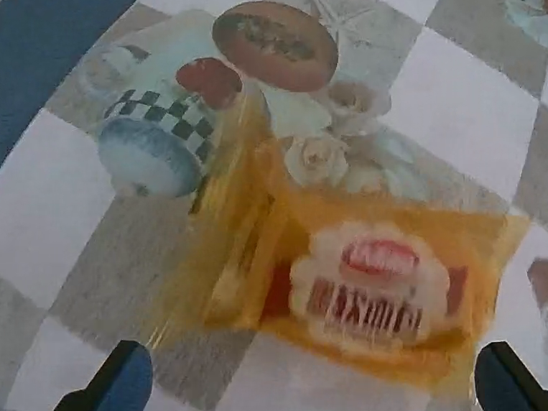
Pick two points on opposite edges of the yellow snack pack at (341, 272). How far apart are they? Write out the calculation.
True size ≈ 9.2 cm
Opposite edges: (190, 217), (487, 326)
Size in pixels = √((487 - 190)² + (326 - 217)²) = 316 px
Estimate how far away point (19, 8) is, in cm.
15.5
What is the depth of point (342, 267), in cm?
10.5
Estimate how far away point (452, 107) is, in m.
0.18
